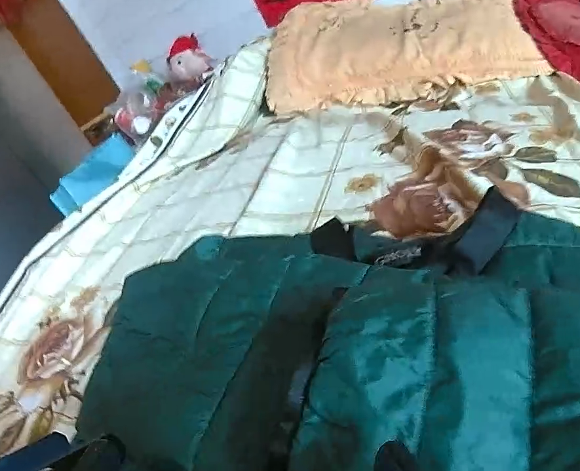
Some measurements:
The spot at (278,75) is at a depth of 98.3 centimeters.
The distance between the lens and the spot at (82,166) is 104.0 centimeters.
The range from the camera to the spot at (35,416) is 31.4 centimeters.
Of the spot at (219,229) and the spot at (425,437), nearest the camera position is the spot at (425,437).
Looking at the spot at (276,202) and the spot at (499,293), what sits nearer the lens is the spot at (499,293).
